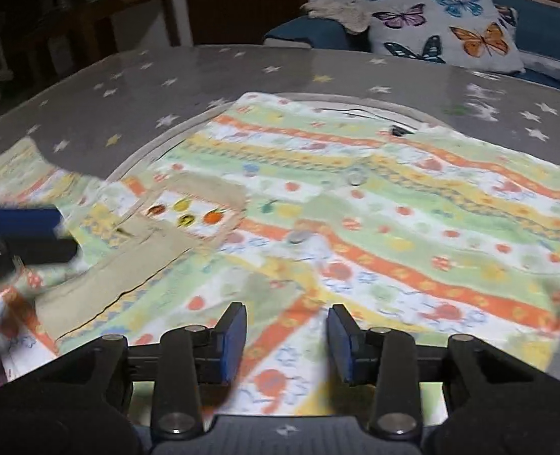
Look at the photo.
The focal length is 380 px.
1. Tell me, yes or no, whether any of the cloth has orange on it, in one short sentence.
Yes, the cloth has orange on it.
2. When you look at this picture and think about how far things are from the camera, which would you say is nearer, the spot at column 125, row 272 or the spot at column 300, row 352?
the spot at column 300, row 352
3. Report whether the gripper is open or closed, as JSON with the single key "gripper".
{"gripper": "open"}
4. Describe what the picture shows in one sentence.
Black gripper fingers reach over a colorful striped and patterned cloth spread on a dark surface, with a pale item decorated with butterflies in the background.
